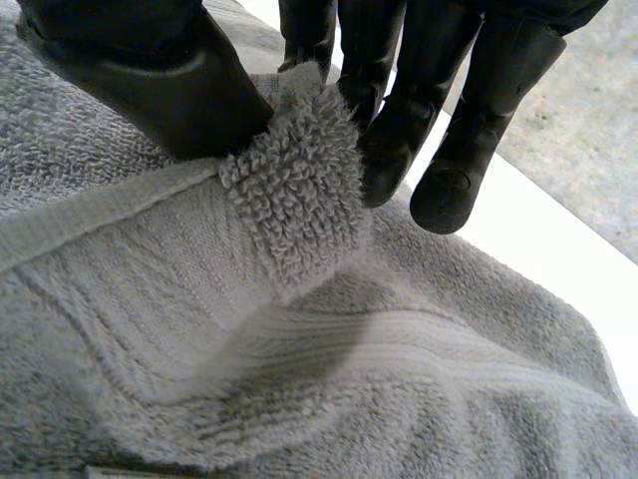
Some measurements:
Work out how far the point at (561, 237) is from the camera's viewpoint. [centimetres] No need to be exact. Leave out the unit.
48
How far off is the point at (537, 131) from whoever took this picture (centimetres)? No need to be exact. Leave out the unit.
57
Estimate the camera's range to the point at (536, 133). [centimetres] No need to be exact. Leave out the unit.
57
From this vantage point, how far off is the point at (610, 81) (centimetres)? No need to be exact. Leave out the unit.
51
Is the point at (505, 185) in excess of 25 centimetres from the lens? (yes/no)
yes
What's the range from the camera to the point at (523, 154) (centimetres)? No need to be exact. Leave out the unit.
59
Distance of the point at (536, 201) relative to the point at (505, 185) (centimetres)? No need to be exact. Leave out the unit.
6
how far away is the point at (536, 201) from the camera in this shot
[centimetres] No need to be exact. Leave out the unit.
53
